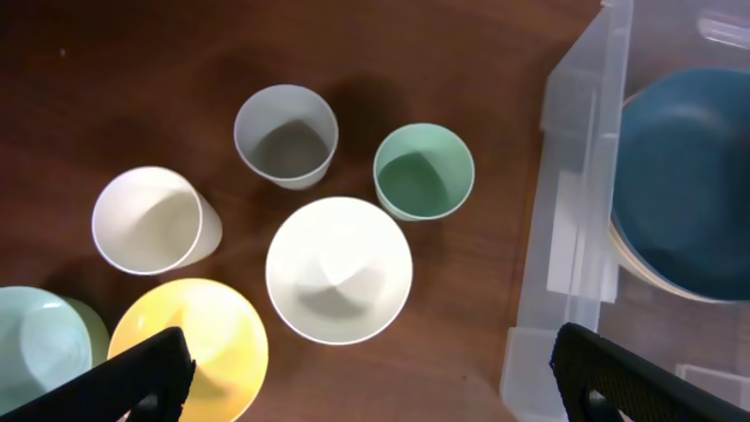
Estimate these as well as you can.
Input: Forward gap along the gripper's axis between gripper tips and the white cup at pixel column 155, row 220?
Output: Roughly 22.9 cm ahead of the tips.
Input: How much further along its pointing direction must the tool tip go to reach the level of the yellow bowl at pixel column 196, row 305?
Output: 19.4 cm or so.
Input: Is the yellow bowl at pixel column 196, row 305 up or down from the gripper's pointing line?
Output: Go down.
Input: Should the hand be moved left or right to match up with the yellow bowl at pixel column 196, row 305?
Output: Left!
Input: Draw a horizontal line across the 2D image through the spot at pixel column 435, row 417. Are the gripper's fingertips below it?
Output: No.
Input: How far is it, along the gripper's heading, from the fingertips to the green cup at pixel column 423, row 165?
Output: Something like 27.8 cm.
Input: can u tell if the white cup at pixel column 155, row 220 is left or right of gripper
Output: Left, judging by the image.
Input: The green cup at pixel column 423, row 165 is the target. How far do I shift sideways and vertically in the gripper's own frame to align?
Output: It's 4.6 cm right and 4.9 cm down in the gripper's frame.
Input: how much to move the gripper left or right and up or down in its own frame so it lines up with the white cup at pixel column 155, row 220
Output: To line the gripper up with the white cup at pixel column 155, row 220 in its own frame, it should move 19.7 cm left and 8.4 cm down.
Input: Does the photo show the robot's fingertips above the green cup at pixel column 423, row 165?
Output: No.
